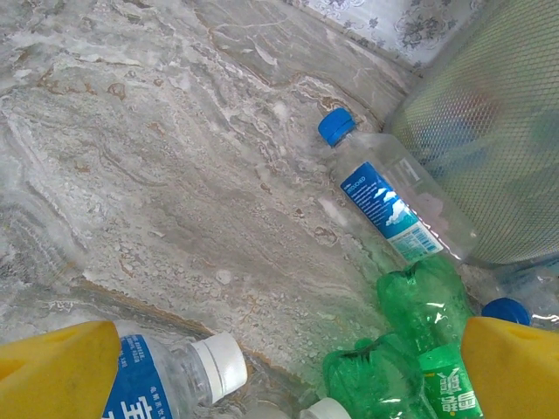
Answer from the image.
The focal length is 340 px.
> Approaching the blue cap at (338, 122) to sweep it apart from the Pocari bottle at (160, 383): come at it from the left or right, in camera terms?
left
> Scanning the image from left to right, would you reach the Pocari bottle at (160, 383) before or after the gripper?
before
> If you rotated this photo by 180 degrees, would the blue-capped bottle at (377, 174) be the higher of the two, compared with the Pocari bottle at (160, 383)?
no
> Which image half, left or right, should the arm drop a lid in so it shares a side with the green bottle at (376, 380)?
right
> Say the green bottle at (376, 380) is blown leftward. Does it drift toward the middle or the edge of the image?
the middle
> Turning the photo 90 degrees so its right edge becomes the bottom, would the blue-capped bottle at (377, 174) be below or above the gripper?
below
